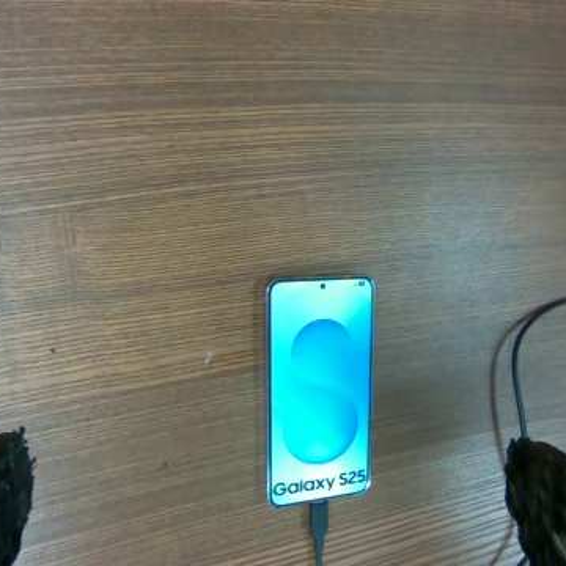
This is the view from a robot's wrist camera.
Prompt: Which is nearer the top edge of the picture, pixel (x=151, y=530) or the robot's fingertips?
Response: The robot's fingertips.

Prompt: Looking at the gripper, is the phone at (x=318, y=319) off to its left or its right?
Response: right

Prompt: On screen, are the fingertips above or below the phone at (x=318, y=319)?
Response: Below.

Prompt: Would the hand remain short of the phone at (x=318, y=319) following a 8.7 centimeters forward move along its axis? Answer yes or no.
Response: Yes.

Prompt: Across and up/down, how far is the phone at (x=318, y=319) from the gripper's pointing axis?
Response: Right by 2.4 centimeters, down by 8.4 centimeters.

